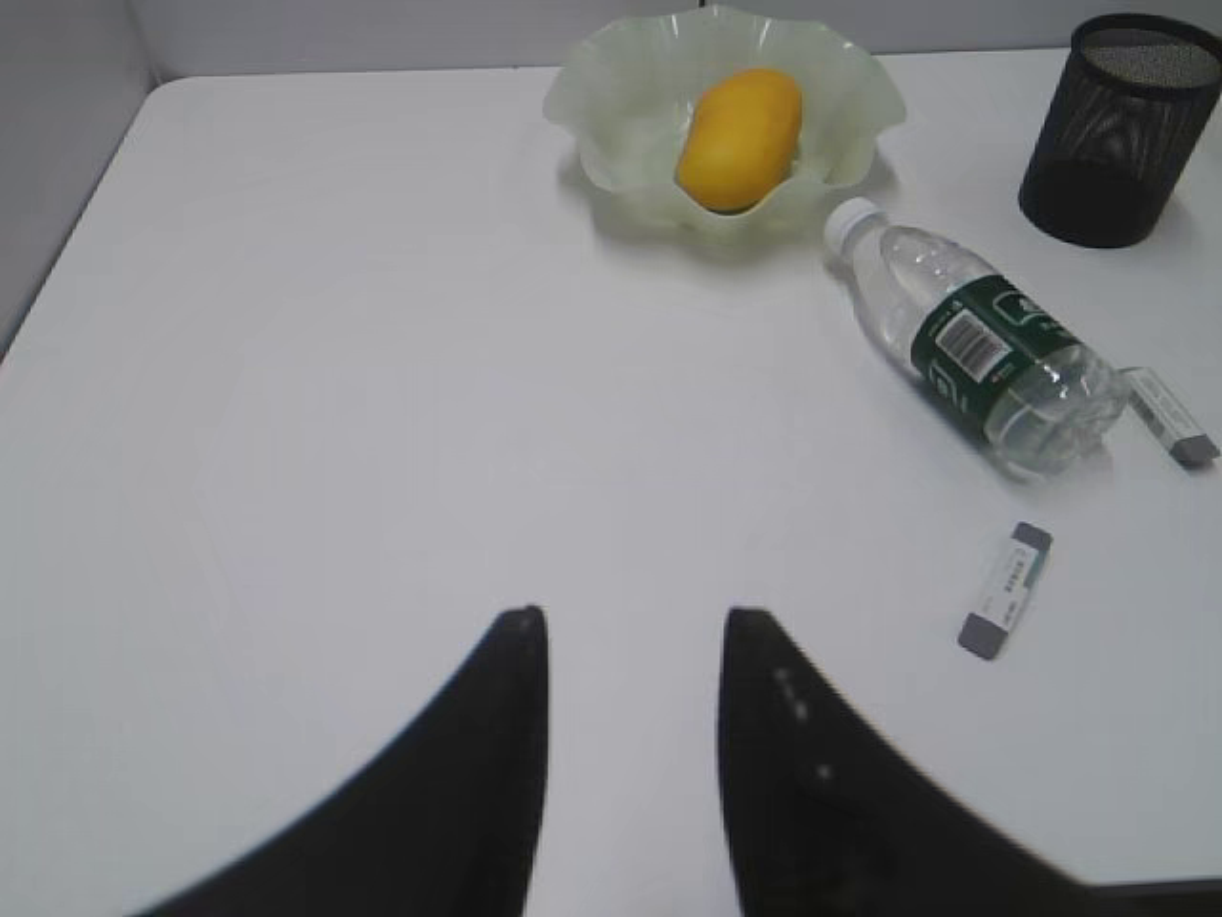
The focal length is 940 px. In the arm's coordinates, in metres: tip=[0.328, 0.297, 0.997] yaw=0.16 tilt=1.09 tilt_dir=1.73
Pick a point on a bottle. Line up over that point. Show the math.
Bottle: pixel (1024, 383)
Going straight down, the gripper lands: below the picture
Error right in the picture ≈ 0.177 m
Error up in the picture ≈ 0.234 m
Picture right, in the arm's axes = (cos(yaw), sin(yaw)) = (cos(0.16), sin(0.16)) = (0.987, 0.159)
Picture up, in the arm's axes = (-sin(yaw), cos(yaw)) = (-0.159, 0.987)
Move = error right × picture right + error up × picture up = 0.177 × (0.987, 0.159) + 0.234 × (-0.159, 0.987) = (0.137, 0.259) m
New position = tip + move = (0.328, 0.297) + (0.137, 0.259) = (0.465, 0.556) m
Length of the move = √(0.137² + 0.259²) = 0.293 m
Lined up before the move (within 0.02 m)? 0.293 ≥ 0.02, so no
